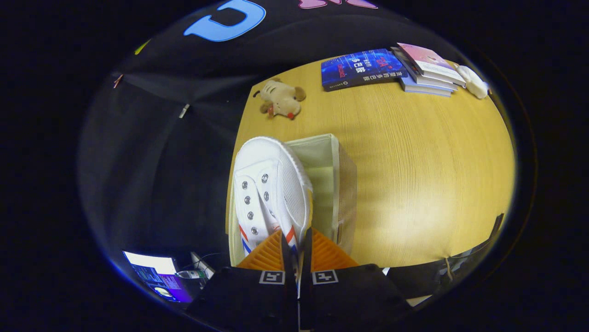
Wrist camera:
From where this photo was taken, how far away is the point at x=354, y=269?
a) 66 millimeters b) 137 millimeters
a) 66 millimeters

Guess how far the point at x=315, y=82 is from the lens.
a) 262 millimeters b) 151 millimeters c) 455 millimeters d) 87 millimeters
c) 455 millimeters

distance camera the point at x=326, y=263
a) 355 millimeters b) 219 millimeters c) 135 millimeters d) 83 millimeters
d) 83 millimeters

From where this photo was taken, how far away is the point at x=349, y=88?
a) 826 millimeters b) 172 millimeters c) 1811 millimeters d) 377 millimeters
d) 377 millimeters

Estimate the distance between the camera and the point at x=203, y=236.
a) 2490 millimeters b) 716 millimeters c) 1335 millimeters
b) 716 millimeters

